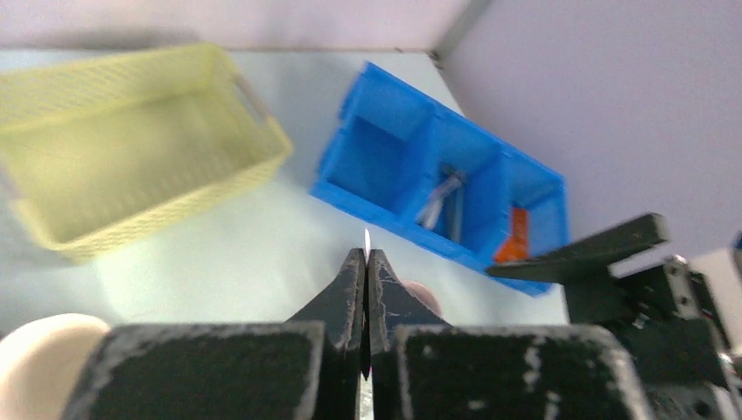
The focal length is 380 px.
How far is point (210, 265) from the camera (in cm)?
48.8
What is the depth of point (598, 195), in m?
0.770
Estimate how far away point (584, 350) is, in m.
0.032
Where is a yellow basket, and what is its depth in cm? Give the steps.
Location: (135, 142)
Edges: (102, 57), (171, 222)
Span in pixels = sqrt((171 - 102)^2 + (222 - 57)^2) = 179 px
Physical span: about 22.0 cm
Distance = focal length * physical span / span in pixels = 380 * 22.0 / 179 = 46.7 cm
